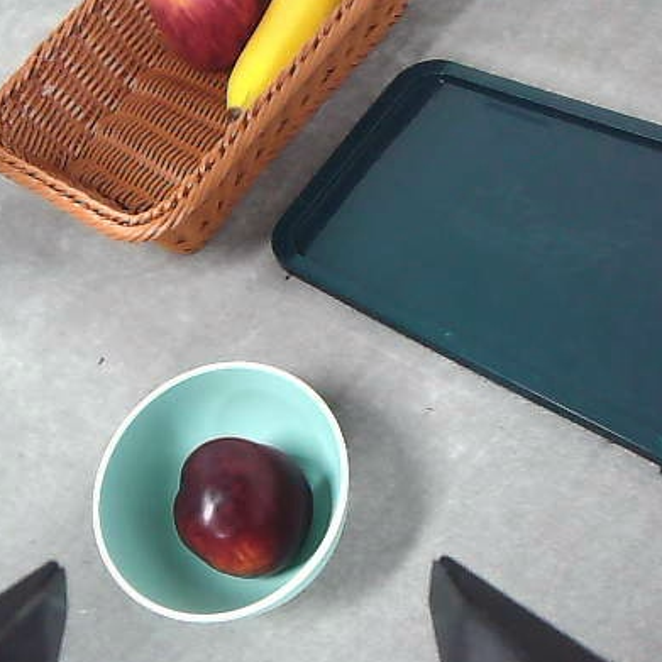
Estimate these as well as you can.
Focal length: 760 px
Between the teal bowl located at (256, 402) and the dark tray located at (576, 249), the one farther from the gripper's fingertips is the dark tray.
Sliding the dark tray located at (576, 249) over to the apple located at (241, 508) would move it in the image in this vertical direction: down.
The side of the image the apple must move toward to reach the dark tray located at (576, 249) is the right.
